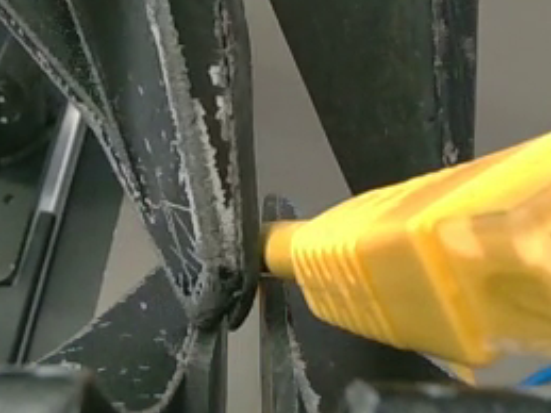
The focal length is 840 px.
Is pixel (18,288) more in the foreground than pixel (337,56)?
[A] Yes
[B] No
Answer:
[B] No
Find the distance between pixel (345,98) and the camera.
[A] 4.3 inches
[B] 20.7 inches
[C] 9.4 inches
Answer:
[A] 4.3 inches
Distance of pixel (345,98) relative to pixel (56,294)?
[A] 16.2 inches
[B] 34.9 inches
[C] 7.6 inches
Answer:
[A] 16.2 inches
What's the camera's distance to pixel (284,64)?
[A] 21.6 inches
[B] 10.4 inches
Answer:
[A] 21.6 inches
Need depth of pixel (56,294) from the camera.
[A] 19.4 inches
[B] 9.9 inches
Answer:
[A] 19.4 inches
